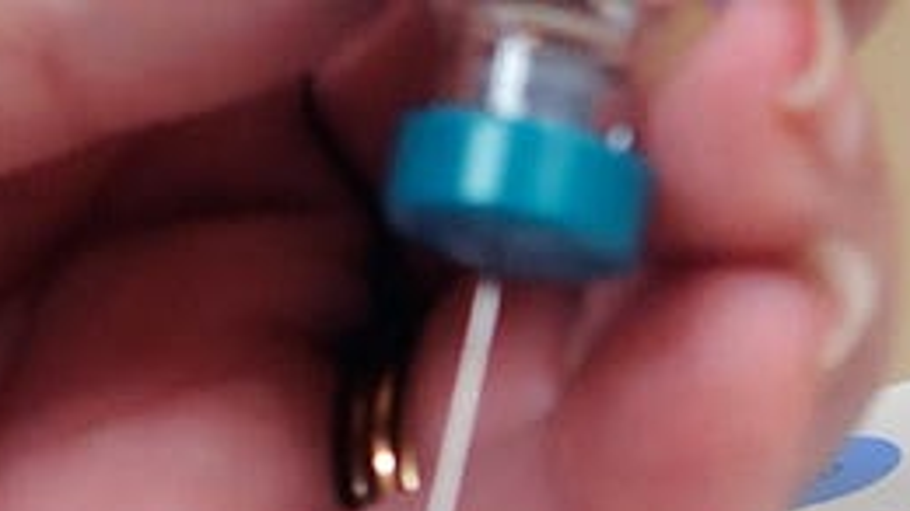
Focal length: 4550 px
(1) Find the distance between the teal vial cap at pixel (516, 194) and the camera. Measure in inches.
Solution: 9.3
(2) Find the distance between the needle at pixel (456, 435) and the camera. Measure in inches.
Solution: 9.8
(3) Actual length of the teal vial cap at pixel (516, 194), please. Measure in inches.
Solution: 0.5
